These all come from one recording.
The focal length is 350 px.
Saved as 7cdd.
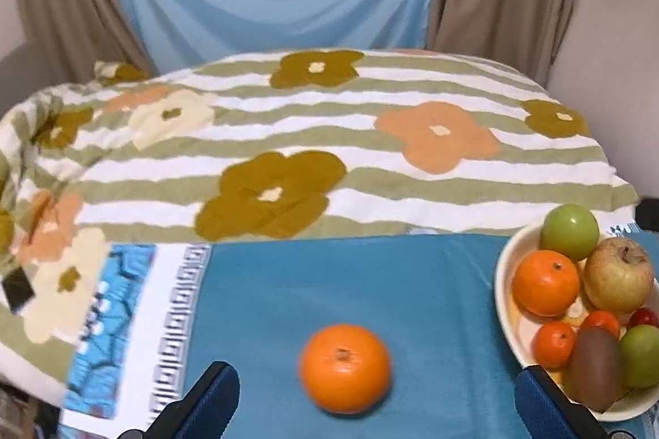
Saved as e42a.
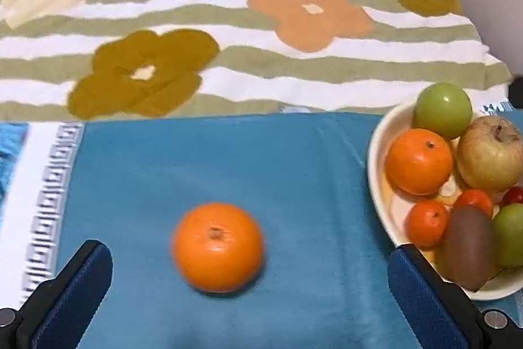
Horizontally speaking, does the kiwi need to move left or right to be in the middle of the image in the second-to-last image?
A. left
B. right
A. left
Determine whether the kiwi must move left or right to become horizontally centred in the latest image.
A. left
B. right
A. left
